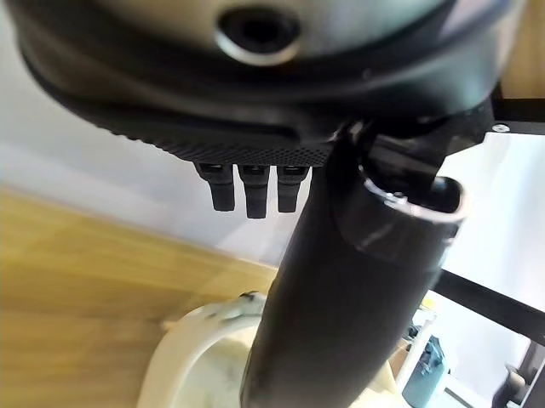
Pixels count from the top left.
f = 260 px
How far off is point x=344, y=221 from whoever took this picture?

6.1 cm

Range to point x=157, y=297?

22.9 cm

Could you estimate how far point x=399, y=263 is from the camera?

6.0 cm

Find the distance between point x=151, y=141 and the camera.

6.1 cm

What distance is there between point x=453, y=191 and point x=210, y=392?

19.3 cm

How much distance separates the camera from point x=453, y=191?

6.5 cm

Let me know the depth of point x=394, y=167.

6.2 cm

